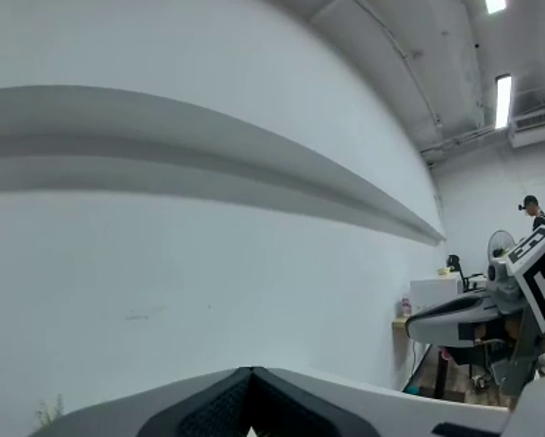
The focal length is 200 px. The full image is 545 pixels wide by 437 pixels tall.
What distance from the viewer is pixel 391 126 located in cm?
207.8

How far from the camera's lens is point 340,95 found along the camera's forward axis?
114.3 cm

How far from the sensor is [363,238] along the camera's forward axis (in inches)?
43.61

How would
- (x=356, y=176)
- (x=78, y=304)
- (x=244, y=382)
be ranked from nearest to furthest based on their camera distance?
(x=244, y=382) → (x=78, y=304) → (x=356, y=176)

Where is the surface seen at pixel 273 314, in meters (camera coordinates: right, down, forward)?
(0.006, 0.291, 0.571)

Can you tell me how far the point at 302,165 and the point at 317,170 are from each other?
8.1 cm

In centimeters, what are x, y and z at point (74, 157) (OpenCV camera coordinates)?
(-44.7, -17.1, 35.4)

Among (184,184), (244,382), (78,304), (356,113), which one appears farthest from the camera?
(356,113)

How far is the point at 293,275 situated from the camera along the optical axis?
67.2cm

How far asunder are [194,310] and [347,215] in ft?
2.865

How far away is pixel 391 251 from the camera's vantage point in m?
1.384

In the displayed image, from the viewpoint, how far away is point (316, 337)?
2.169 ft

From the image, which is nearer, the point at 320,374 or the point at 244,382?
the point at 244,382

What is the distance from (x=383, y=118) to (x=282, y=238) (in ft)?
6.325

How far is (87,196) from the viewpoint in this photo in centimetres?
35.3

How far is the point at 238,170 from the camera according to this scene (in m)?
0.656

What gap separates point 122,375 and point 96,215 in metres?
0.357

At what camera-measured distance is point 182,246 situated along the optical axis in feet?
1.521

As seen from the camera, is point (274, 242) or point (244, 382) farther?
point (274, 242)

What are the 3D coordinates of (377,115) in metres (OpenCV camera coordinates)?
(0.908, -0.925, 1.685)

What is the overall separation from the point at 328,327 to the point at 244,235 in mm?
501

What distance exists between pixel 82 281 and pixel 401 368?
1.915m
